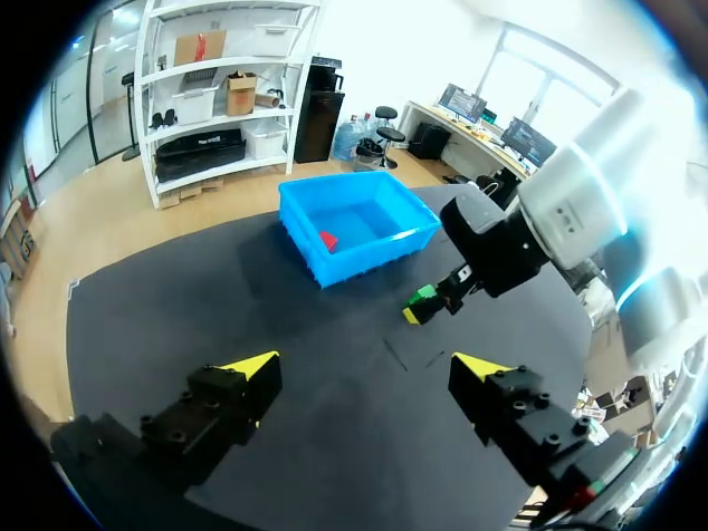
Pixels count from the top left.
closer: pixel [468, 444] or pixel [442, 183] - pixel [468, 444]
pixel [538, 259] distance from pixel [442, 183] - 256.5 cm
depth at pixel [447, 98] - 210.7 cm
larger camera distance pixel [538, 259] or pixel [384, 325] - pixel [384, 325]
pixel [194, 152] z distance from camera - 120.3 cm
